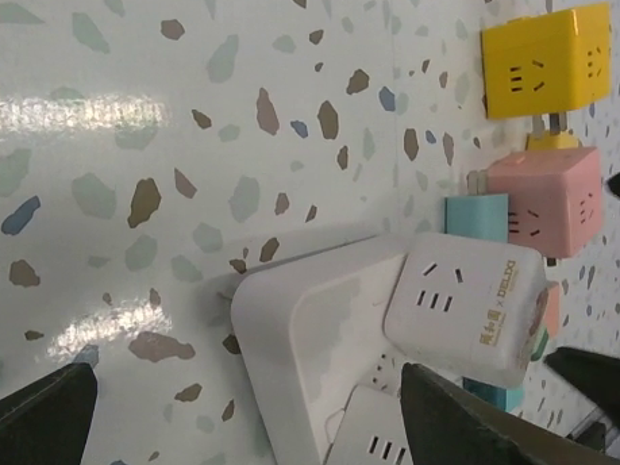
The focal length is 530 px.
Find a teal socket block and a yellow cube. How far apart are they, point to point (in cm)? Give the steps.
Teal socket block: at (474, 215), depth ≈ 33.1 cm
Yellow cube: at (550, 60), depth ≈ 32.0 cm
Gap in the image plane ≈ 10.4 cm
Depth gap = 33.1 - 32.0 = 1.1 cm
Straight-line distance = √(gap in the image plane² + depth gap²) = √(10.4² + 1.1²) = 10.5 cm
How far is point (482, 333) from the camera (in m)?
0.222
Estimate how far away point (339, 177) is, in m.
0.276
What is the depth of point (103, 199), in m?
0.195
